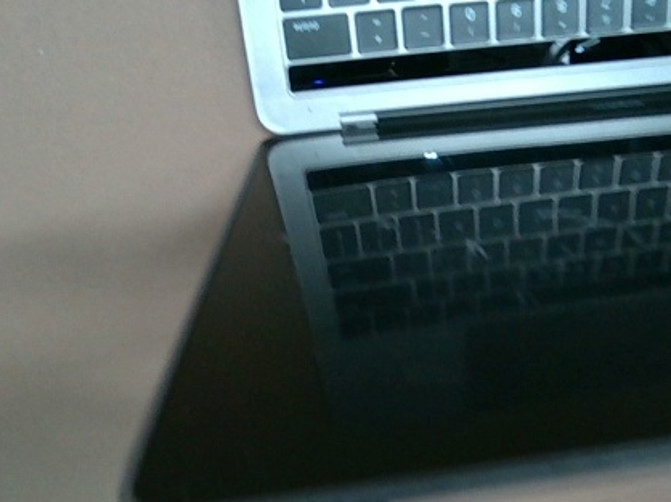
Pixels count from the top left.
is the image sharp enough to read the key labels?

Not really, it's soft and grainy, so most of the key labels are hard to make out.

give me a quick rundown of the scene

An open silver laptop with dark keys sits on a plain brownish surface, seen upside down with its keyboard at the top of the frame. The dark, glossy screen fills much of the lower part and shows a reflection of the keyboard. The left side of the frame is bare surface.

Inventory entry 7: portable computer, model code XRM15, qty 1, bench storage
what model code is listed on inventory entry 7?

XRM15

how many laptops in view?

Just one

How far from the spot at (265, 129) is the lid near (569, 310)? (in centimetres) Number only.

18.0

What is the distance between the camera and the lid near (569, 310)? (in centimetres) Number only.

12.0

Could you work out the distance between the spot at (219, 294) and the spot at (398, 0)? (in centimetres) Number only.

16.4

